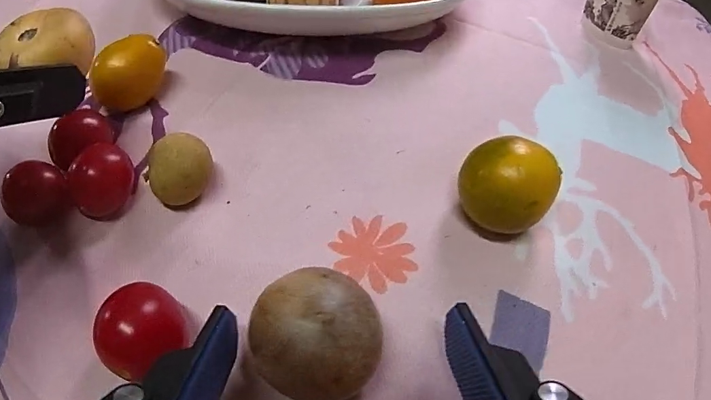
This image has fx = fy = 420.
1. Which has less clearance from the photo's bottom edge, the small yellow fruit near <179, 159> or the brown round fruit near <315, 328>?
The brown round fruit
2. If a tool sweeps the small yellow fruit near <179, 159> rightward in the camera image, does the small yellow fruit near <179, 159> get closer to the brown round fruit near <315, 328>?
Yes
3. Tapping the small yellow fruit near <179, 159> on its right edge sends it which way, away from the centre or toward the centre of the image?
Away from the centre
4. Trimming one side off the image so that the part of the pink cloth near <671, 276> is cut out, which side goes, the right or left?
Right
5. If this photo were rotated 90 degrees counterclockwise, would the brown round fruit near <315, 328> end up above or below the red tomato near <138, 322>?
Above
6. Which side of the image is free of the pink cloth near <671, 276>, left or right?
Left
